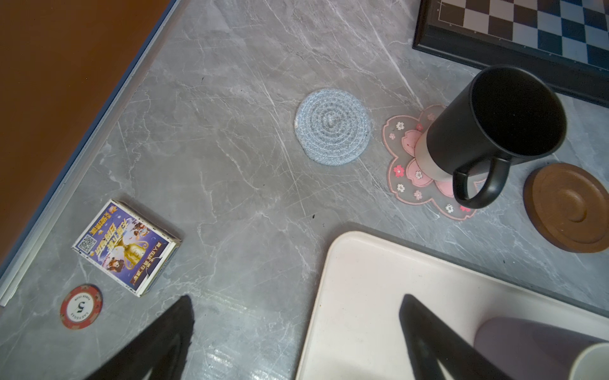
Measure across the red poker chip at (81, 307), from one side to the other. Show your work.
Actual size ≈ 4.0 cm
Edges: (68, 294), (94, 320)
Apparent size = √((94 - 68)² + (320 - 294)²) = 37 px
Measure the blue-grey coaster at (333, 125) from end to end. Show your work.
Actual size ≈ 10.6 cm
Edges: (319, 89), (345, 162)
Apparent size = √((345 - 319)² + (162 - 89)²) = 77 px
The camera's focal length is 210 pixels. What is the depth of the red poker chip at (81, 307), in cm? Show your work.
Depth = focal length × actual size / apparent size = 210 × 4.0 / 37 = 22.7 cm
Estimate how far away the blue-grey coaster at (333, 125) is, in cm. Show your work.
Depth = focal length × actual size / apparent size = 210 × 10.6 / 77 = 28.9 cm
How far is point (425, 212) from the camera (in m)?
0.271
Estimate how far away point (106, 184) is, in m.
0.261
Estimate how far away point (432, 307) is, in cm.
24.0
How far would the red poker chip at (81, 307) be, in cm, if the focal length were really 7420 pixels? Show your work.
Depth = focal length × actual size / apparent size = 7420 × 4.0 / 37 = 802.2 cm
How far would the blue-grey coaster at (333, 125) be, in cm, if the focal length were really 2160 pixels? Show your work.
Depth = focal length × actual size / apparent size = 2160 × 10.6 / 77 = 297.4 cm
